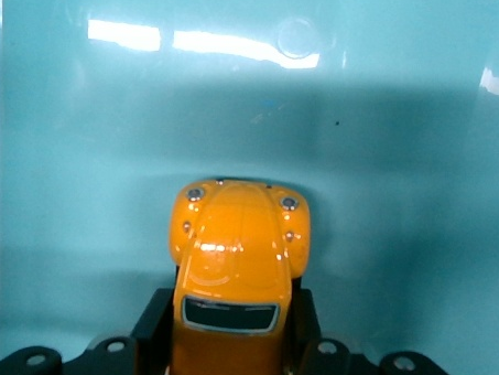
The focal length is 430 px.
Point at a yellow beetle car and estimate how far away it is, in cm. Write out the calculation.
Location: (239, 233)
Endpoints: (173, 302), (289, 306)
Size in pixels = √((289 − 173)² + (306 − 302)²) = 116 px
Physical size ≈ 3.6 cm
Distance = focal length × physical size ÷ size in pixels = 430 × 3.6 ÷ 116 = 13.3 cm
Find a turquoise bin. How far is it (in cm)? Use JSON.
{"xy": [389, 57], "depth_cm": 15.8}
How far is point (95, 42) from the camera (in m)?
0.159
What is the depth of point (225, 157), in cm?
16.6
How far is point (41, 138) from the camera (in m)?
0.167
